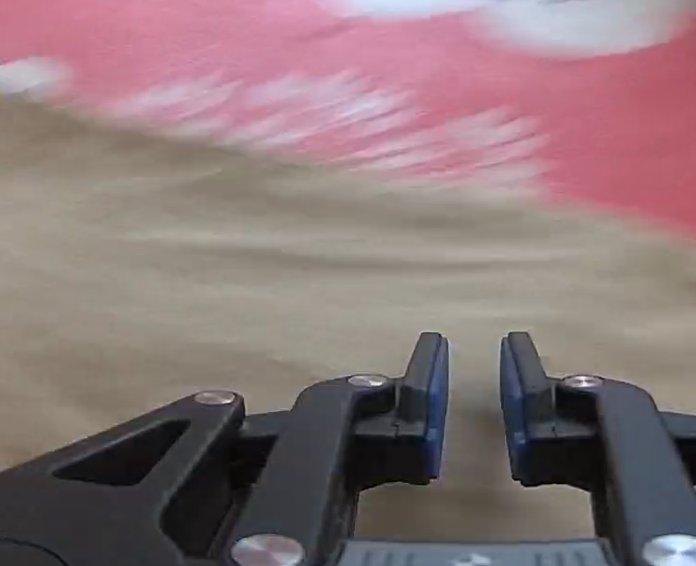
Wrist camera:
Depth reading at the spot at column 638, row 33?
0.240 m
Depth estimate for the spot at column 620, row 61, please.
0.225 m
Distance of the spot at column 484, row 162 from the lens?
0.187 m
